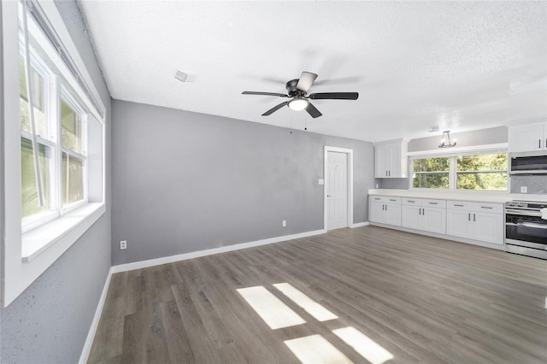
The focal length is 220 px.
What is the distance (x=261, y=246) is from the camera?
4250 millimetres

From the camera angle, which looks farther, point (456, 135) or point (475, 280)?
point (456, 135)

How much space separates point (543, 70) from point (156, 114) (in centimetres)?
470

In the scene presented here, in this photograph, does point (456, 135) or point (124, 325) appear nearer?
point (124, 325)

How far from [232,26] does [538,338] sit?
352cm

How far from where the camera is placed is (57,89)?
1.32m

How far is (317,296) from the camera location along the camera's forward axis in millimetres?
2439

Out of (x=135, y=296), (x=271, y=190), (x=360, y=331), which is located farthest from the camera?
(x=271, y=190)

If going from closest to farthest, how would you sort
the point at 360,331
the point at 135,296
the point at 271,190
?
1. the point at 360,331
2. the point at 135,296
3. the point at 271,190

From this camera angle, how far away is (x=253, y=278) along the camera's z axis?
2.87 m

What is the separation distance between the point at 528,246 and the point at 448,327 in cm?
338

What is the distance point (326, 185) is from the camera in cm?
545

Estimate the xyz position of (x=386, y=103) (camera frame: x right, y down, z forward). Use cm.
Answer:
(171, -118, 327)

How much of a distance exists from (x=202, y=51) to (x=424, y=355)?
3074mm

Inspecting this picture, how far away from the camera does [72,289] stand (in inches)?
52.0

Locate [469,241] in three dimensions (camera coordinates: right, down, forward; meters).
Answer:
(4.05, 1.23, 4.46)

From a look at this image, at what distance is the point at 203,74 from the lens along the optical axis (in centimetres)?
239

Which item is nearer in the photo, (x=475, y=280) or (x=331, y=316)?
(x=331, y=316)

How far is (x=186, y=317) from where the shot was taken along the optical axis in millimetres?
2057

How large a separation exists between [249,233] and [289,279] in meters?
1.54

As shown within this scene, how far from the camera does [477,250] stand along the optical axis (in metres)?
4.02

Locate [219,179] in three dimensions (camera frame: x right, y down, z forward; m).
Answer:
(-0.97, -0.05, 3.86)

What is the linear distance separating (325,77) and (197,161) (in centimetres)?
239
